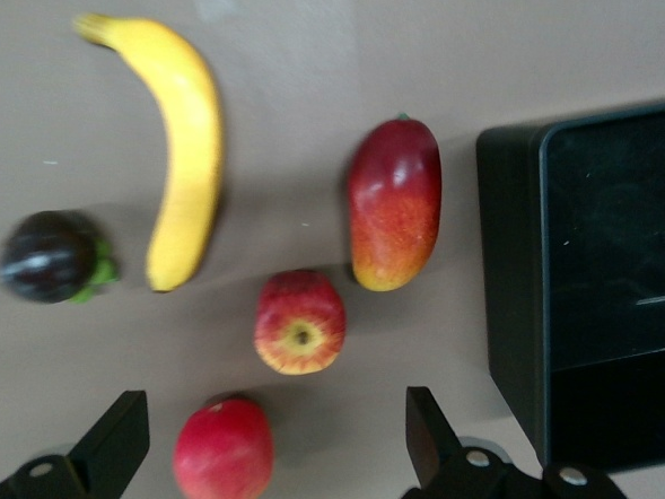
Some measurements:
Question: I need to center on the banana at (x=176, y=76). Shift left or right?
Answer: Hmm, left.

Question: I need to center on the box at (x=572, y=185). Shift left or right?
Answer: Hmm, right.

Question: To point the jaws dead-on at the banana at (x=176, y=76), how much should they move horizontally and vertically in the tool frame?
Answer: Move 7.1 cm to the left and 15.0 cm up.

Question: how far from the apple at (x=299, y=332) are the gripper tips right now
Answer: Approximately 12.8 cm.

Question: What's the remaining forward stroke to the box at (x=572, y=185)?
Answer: Something like 18.0 cm.

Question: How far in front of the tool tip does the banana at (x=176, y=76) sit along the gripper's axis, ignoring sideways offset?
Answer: Looks like 12.0 cm.

